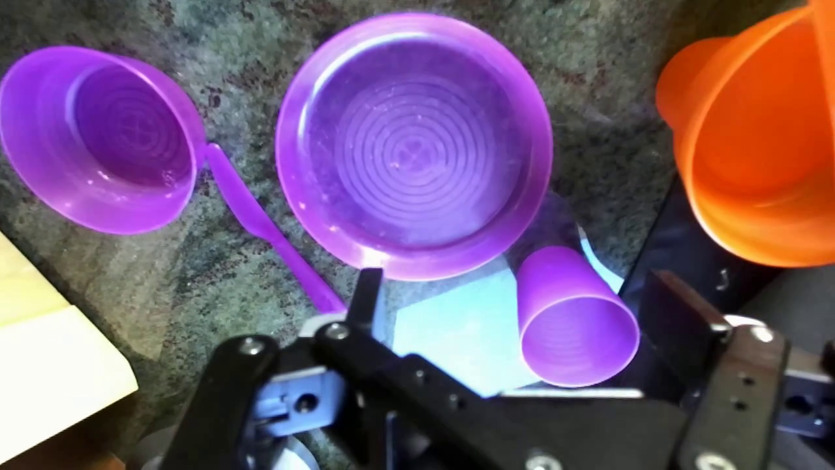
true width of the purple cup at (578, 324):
10 cm
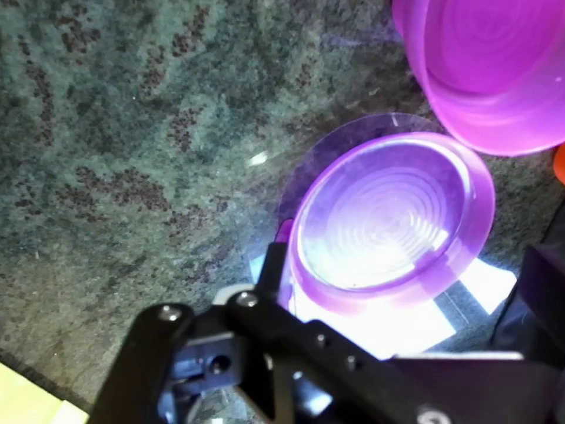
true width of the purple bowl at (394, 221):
18 cm
